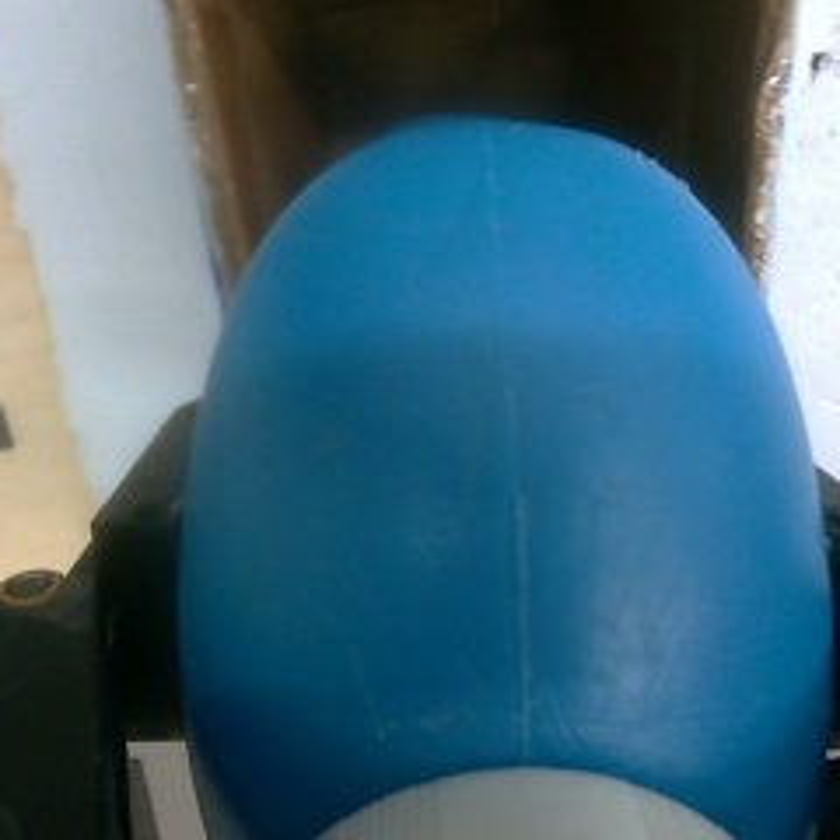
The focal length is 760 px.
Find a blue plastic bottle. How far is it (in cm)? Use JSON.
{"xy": [505, 554], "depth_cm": 6.1}
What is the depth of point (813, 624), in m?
0.07
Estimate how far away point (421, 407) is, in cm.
6.4
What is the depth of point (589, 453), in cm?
6.2
